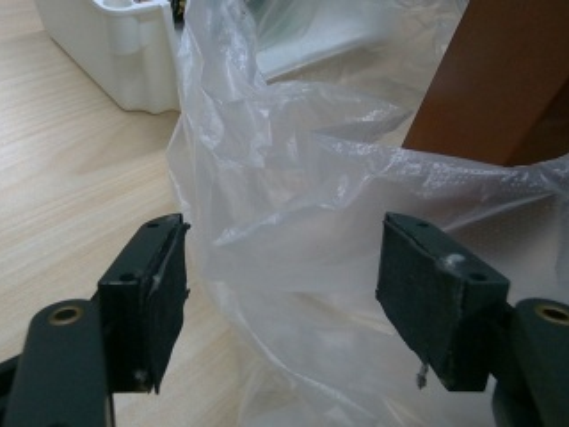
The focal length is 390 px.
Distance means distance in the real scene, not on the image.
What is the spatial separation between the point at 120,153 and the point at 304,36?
0.539 ft

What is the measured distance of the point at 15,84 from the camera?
0.268 meters

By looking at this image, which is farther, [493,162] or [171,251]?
[493,162]

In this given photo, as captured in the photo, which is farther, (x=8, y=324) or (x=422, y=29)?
(x=422, y=29)

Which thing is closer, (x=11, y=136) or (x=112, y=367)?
(x=112, y=367)

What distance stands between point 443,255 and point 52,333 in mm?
72

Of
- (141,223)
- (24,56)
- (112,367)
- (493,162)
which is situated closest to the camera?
(112,367)

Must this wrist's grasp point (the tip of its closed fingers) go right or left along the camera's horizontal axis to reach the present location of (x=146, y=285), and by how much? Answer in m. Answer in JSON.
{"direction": "left", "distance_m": 0.026}

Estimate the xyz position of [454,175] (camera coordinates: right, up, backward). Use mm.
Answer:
(42, 10, -100)

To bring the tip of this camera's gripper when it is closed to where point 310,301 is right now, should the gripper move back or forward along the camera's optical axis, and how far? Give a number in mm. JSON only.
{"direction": "forward", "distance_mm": 65}

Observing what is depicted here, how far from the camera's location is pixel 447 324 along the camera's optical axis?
0.243ft

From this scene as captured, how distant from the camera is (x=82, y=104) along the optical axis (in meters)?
0.265

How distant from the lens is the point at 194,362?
160 mm

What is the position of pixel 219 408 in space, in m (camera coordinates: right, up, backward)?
(-0.026, -0.077, -0.150)

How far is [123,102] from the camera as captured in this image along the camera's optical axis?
250 millimetres

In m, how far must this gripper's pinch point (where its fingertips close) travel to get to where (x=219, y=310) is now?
0.080

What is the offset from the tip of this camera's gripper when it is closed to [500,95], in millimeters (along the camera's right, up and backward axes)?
(67, 44, -13)

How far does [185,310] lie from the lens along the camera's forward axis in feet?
0.574

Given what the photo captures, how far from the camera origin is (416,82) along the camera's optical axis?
0.317 m

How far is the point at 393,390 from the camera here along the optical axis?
15.3 centimetres

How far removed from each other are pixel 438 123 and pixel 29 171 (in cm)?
21.9

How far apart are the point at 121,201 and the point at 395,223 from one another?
0.543ft

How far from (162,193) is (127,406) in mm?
116

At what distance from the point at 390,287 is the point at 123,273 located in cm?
6.2

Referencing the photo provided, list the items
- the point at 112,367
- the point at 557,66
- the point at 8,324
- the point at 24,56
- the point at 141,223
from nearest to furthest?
the point at 112,367, the point at 557,66, the point at 8,324, the point at 141,223, the point at 24,56

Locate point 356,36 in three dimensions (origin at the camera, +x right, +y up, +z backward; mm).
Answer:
(55, 138, -305)

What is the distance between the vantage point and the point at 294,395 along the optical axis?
0.511 ft
